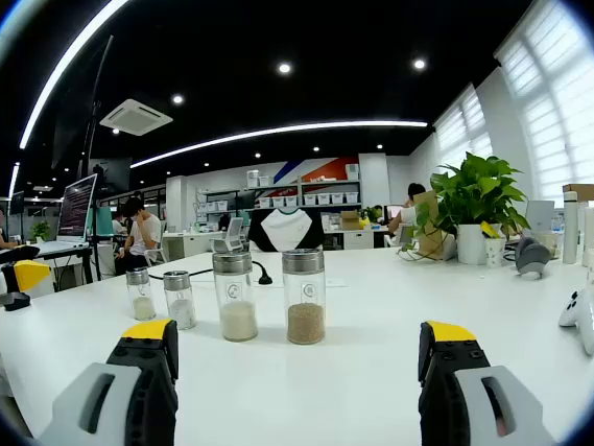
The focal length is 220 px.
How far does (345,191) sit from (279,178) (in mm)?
1605

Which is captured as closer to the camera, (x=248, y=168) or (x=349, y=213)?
(x=349, y=213)

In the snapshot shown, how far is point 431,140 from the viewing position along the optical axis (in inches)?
139.25

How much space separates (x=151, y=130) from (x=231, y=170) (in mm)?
2860

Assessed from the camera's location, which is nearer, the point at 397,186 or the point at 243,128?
the point at 243,128

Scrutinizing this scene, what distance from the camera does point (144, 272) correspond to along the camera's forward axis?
308 mm

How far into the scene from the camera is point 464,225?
525mm

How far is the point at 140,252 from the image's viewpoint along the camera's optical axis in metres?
1.900

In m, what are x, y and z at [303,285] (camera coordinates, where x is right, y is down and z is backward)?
(0.007, 0.075, -0.258)

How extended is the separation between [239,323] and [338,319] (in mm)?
159

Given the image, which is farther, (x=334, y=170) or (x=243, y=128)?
(x=334, y=170)

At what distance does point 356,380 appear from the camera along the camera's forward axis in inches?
6.78

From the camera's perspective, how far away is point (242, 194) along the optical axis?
3849mm

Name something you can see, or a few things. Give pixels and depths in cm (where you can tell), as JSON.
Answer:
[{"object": "white controller", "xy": [583, 313]}, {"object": "brown-grain bottle", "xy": [304, 295], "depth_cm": 25.8}, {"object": "potted plant", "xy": [478, 209], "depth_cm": 46.2}, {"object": "mouse", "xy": [530, 256]}]

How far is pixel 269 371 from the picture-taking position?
0.652 feet

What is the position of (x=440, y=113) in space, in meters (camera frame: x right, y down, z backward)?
(2.517, -1.948, -2.938)

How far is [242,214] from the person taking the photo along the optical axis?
3.812 metres

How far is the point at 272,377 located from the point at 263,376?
0.41 inches
